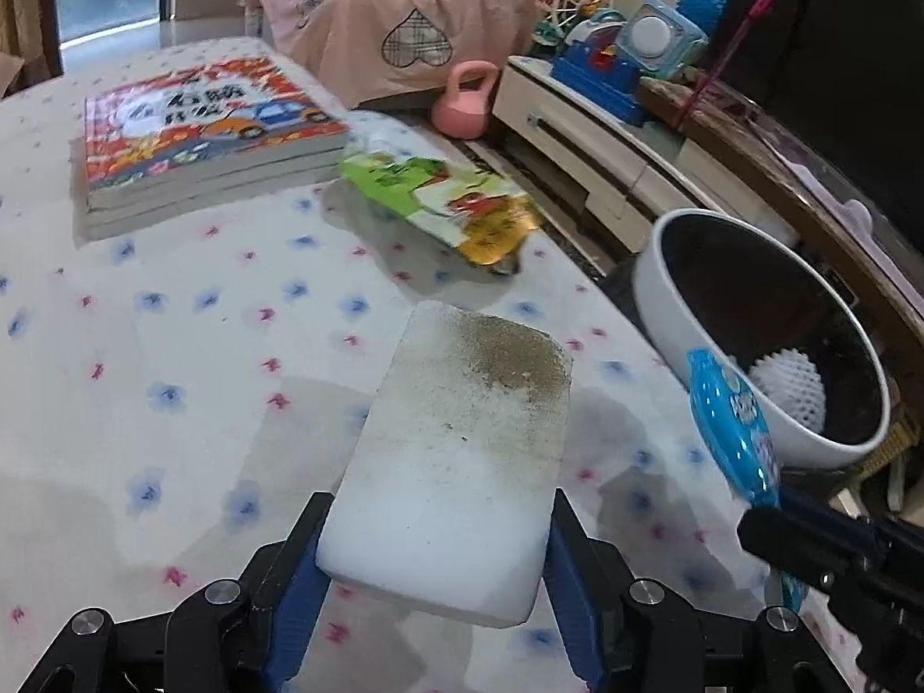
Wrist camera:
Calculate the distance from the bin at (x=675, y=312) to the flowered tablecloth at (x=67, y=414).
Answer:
approximately 11.0 inches
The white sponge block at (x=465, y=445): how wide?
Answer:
approximately 1.8 inches
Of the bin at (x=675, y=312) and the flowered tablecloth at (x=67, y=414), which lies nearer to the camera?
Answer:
the flowered tablecloth
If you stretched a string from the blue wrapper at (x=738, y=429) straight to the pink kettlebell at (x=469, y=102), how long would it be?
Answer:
approximately 56.3 inches
